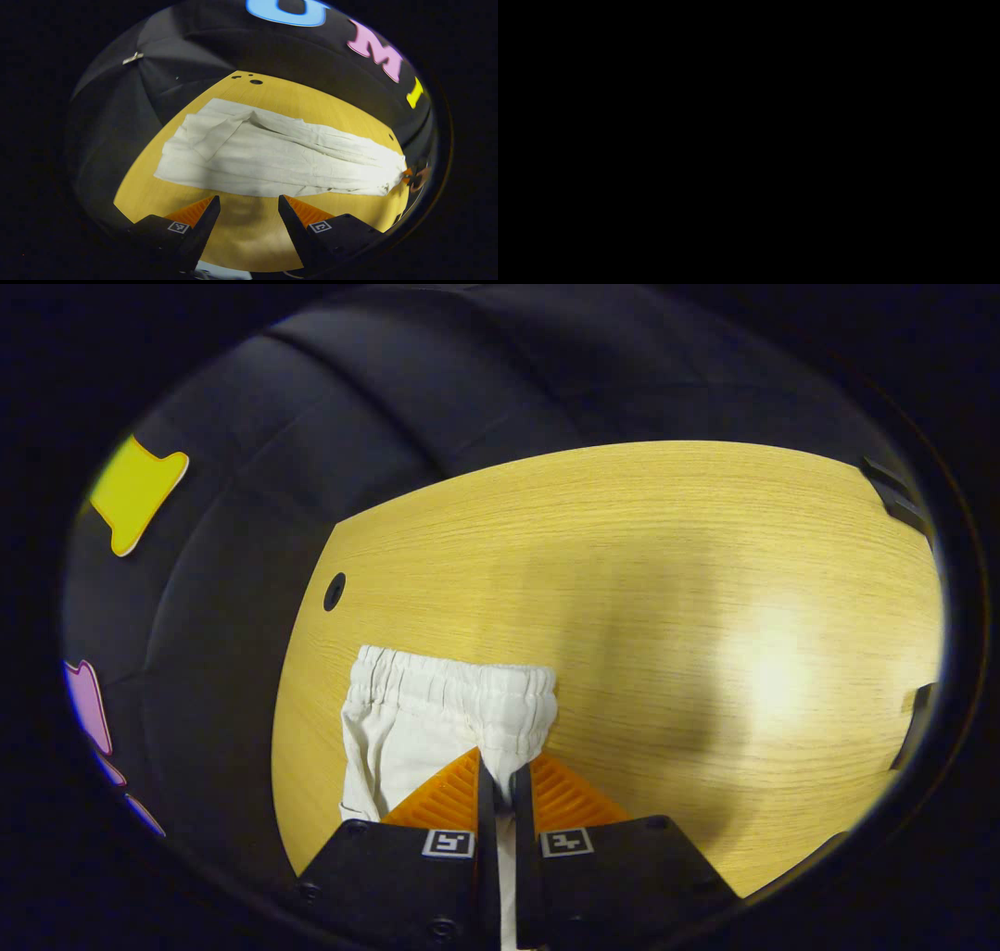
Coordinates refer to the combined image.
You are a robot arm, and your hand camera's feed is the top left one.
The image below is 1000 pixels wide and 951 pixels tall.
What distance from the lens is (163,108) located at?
0.494 metres

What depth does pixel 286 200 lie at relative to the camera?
12.1cm

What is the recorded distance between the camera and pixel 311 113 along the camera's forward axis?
36.7 centimetres

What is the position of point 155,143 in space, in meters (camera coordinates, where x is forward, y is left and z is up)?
(0.231, 0.216, -0.004)

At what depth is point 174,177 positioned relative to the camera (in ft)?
0.609

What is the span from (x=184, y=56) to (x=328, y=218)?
76.8cm

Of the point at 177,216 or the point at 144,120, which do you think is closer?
the point at 177,216

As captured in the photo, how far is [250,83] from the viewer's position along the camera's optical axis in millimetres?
487

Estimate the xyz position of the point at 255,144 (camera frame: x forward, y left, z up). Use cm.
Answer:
(24.3, -1.4, -0.7)

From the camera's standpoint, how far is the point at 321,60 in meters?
0.348

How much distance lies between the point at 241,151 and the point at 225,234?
169 millimetres

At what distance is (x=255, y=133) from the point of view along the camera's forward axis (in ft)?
0.855

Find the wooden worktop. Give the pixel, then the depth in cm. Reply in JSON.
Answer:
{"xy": [272, 96], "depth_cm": 41.4}

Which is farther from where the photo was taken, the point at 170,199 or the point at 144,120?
the point at 144,120

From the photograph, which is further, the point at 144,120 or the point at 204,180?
the point at 144,120

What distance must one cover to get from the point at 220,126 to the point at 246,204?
0.183 m

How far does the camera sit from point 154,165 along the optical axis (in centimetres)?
19.5

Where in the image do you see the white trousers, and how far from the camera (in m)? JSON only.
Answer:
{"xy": [272, 156], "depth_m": 0.230}

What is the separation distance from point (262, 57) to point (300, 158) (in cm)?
54.4
